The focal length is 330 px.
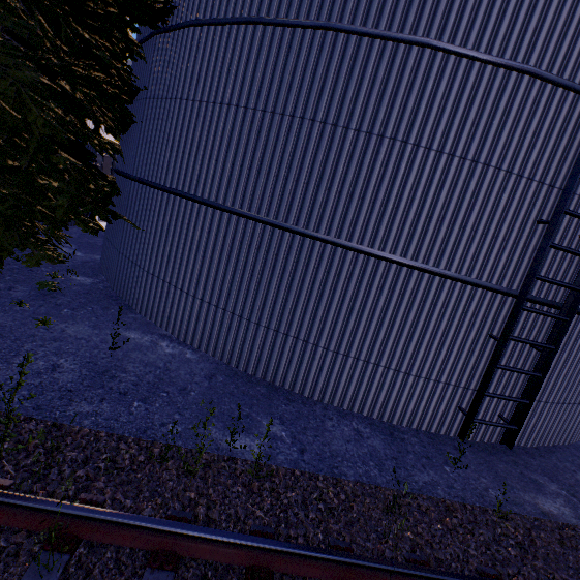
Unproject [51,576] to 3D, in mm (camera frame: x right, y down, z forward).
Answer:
(-1685, 2022, 2448)

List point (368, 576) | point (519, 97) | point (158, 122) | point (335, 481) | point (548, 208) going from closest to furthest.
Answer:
point (368, 576) → point (335, 481) → point (519, 97) → point (548, 208) → point (158, 122)

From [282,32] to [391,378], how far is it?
19.8 ft

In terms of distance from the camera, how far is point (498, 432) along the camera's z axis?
6133mm

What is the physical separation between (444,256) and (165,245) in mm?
5312

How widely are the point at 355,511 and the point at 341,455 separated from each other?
102 cm

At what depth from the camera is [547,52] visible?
449 cm

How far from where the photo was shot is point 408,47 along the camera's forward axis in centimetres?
470

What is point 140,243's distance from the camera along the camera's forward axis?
7.47 meters

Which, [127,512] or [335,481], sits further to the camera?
[335,481]

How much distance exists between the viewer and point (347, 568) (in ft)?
9.62

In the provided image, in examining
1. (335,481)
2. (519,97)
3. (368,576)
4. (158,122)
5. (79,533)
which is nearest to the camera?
(79,533)

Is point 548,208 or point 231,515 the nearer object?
point 231,515

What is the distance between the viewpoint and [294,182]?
17.9 feet

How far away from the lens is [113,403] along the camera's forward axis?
4546mm

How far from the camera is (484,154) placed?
4.84m

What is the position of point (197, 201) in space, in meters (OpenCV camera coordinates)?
(-1.73, -1.69, 6.28)

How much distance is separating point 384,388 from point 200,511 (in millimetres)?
3605

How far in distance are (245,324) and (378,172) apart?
3465 mm

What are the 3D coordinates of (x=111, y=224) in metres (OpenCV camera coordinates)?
(-4.77, -1.75, 8.97)

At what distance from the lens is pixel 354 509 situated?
12.3 ft

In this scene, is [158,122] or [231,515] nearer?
[231,515]

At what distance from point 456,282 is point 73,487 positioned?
5486 millimetres
